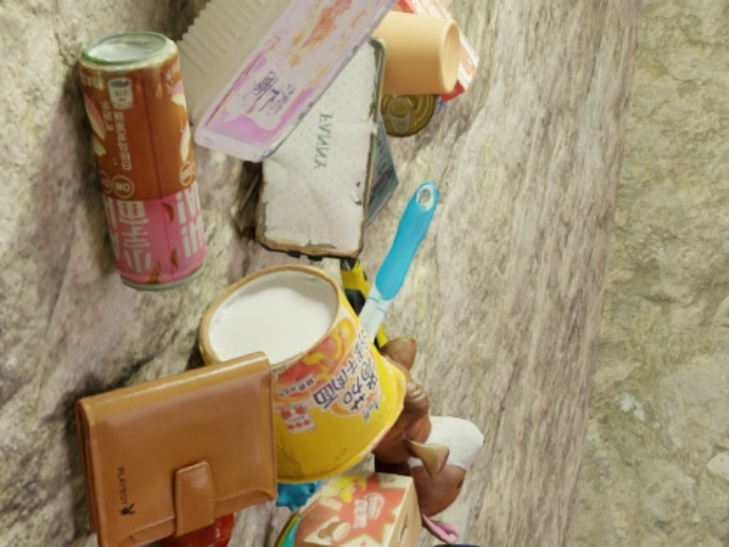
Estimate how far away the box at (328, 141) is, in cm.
100.4
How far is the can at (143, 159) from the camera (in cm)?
78.5
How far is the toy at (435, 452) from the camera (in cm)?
127.0
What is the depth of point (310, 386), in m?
0.916
